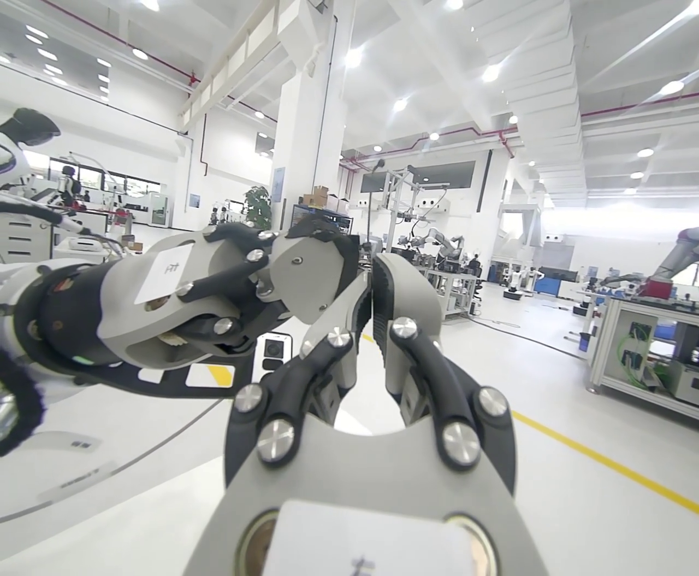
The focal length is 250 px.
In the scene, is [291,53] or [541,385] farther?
[291,53]

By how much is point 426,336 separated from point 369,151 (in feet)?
27.37

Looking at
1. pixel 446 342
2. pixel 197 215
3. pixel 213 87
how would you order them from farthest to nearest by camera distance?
pixel 197 215
pixel 213 87
pixel 446 342

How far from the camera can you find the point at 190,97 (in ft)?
21.64

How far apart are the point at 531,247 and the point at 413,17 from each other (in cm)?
583.4

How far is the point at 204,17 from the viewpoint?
485.3cm

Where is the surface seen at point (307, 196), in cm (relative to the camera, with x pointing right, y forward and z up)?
(-121.1, 465.5, 140.0)

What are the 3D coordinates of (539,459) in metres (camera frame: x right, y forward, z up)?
(0.962, 1.385, -1.080)

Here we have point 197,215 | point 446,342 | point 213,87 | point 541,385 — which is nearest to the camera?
point 541,385

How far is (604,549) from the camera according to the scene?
955 mm

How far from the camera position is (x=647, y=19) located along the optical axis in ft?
10.52

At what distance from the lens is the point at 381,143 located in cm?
707.8

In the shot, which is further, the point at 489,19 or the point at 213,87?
the point at 213,87

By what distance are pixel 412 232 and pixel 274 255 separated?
437.5cm

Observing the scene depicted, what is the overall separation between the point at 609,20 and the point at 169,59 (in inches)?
355.42

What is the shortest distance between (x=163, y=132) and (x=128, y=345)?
31.485 ft

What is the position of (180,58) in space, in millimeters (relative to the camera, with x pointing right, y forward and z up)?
(-4722, 6054, 5266)

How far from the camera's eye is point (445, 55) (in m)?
4.06

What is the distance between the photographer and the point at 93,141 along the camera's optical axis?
18.906ft

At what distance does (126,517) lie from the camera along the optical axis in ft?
0.93

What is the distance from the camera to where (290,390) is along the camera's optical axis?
0.220 feet

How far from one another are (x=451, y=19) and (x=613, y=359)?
4.91 m
